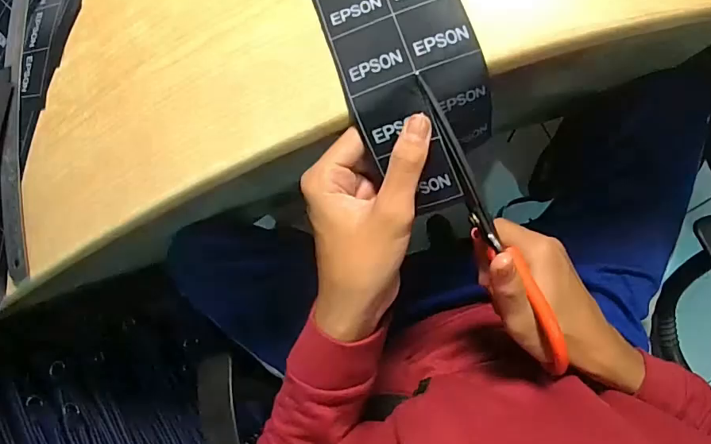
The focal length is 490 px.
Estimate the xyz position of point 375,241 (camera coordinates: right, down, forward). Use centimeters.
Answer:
(1.1, 1.1, 27.0)

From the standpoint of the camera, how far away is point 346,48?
0.279 metres

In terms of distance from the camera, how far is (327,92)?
11.19 inches

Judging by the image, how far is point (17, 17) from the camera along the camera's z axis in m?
0.340

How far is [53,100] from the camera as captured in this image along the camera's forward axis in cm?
33.4

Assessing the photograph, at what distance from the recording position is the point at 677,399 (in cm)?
27.0

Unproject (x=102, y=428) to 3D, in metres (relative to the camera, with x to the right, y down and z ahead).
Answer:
(-0.370, 0.279, 0.584)

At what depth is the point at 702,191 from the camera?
0.856 metres

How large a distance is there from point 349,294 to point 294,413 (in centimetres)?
10.2

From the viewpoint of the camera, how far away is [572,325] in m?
0.282

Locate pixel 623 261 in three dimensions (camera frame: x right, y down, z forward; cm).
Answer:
(29.3, 3.8, 47.9)

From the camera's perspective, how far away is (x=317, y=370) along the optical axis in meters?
0.297

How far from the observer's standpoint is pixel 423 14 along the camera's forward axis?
264 millimetres
